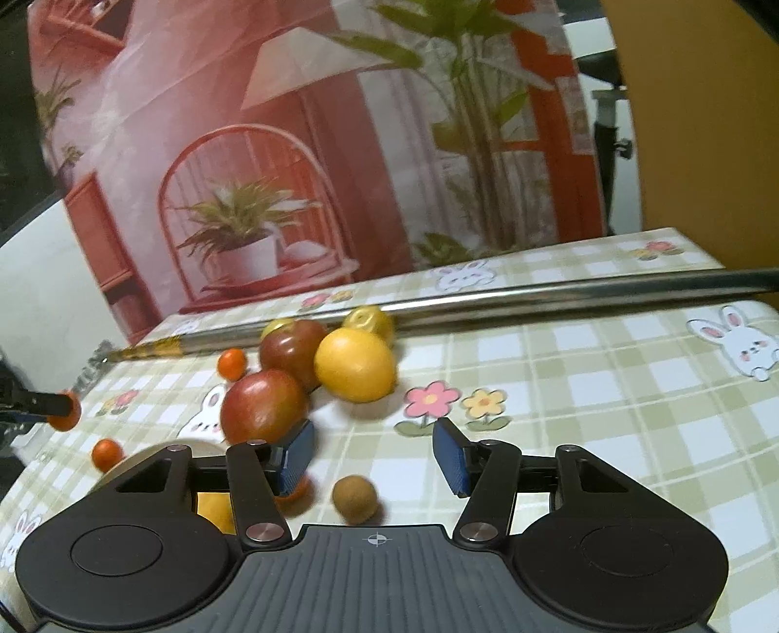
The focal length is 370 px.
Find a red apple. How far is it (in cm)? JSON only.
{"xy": [266, 403], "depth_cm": 23.2}
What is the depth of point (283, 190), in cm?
64.5
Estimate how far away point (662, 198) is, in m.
0.37
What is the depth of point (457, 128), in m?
0.54
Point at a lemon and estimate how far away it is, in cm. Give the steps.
Position in the image: (355, 368)
Edge pixels: (314, 365), (396, 365)
Span in the image = 396 − 314 = 82 px
Real span ≈ 6.0 cm
Distance from the camera = focal length × real span ÷ span in the image = 370 × 6.0 ÷ 82 = 27.1 cm
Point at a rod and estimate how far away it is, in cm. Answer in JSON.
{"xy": [628, 291], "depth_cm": 25.8}
